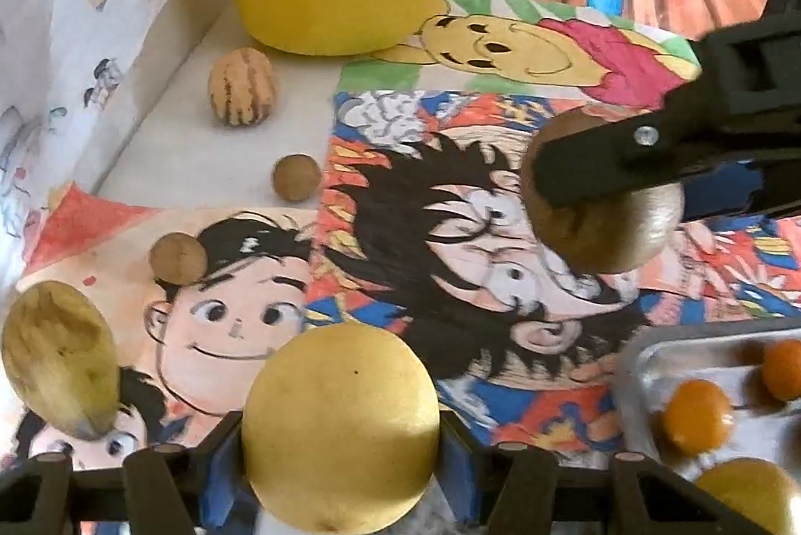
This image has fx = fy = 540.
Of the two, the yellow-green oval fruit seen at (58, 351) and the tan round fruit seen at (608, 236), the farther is the yellow-green oval fruit.
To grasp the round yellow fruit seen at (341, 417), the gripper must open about 4.7 cm.
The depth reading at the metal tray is 22.5 cm.
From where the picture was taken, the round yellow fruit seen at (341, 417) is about 11.9 cm away.
